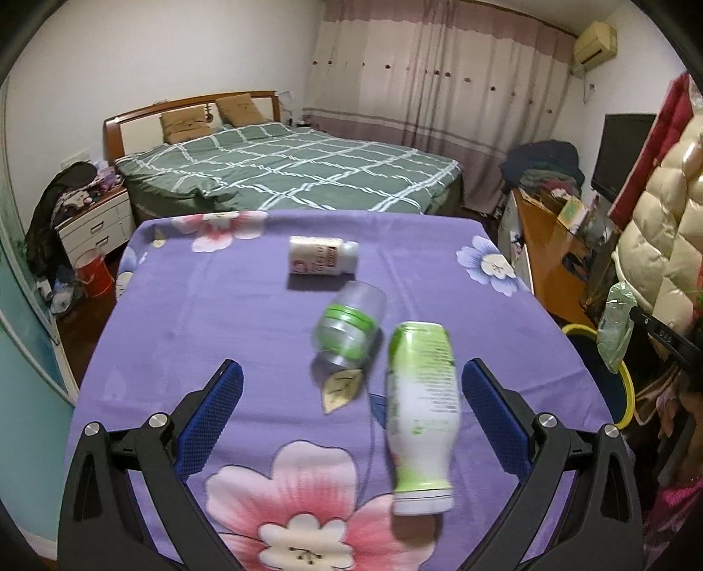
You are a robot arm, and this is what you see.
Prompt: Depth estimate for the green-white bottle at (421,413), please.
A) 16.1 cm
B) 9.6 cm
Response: A

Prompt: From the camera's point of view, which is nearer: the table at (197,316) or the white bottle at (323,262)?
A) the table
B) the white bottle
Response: A

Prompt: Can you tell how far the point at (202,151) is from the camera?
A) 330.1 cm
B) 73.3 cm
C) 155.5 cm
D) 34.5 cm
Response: C

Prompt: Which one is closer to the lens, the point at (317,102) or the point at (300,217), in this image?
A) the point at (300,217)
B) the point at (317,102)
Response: A

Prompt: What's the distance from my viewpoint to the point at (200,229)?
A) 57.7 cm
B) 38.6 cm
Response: B

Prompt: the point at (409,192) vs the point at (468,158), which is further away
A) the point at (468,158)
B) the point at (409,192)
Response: A

